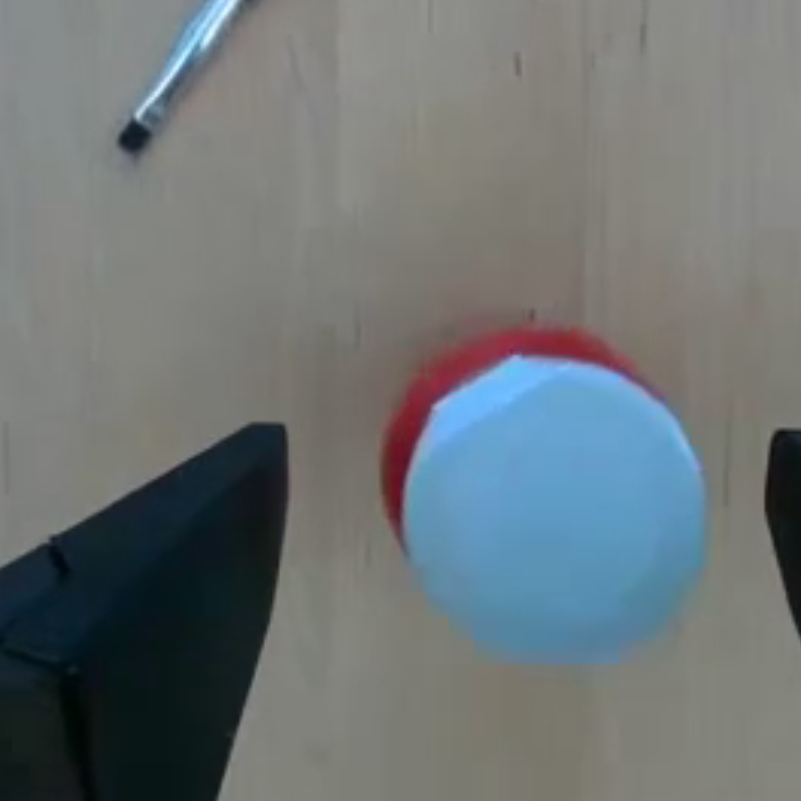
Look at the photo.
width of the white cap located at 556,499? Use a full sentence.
The span of the white cap located at 556,499 from edge to edge is 1.0 in.
